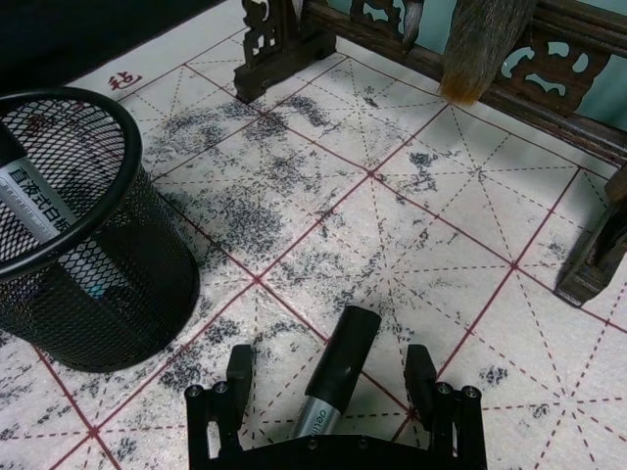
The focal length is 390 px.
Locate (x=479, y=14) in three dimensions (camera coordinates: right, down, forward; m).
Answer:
(0.070, -0.092, 0.159)

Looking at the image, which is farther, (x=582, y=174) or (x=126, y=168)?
(x=582, y=174)

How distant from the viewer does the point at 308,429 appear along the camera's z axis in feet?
0.511

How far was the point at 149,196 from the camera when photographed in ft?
0.490

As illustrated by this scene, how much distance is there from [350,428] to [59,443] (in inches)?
5.00

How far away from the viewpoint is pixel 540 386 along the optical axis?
175 millimetres

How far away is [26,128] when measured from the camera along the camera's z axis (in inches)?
6.37

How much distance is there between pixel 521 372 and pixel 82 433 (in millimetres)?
201

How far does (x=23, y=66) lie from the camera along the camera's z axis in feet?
1.066

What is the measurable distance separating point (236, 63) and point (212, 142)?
0.096 meters

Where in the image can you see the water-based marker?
(347, 339)

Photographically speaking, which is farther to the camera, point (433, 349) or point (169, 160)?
point (169, 160)

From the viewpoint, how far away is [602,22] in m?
0.157

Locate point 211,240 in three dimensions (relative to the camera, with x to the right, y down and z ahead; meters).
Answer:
(-0.058, 0.003, 0.223)

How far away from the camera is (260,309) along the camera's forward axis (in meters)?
0.199

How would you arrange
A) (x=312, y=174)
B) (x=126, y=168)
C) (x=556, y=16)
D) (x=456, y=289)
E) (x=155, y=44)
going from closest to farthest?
(x=126, y=168)
(x=556, y=16)
(x=456, y=289)
(x=312, y=174)
(x=155, y=44)

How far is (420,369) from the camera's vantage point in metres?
0.146

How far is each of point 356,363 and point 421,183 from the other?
0.128 metres
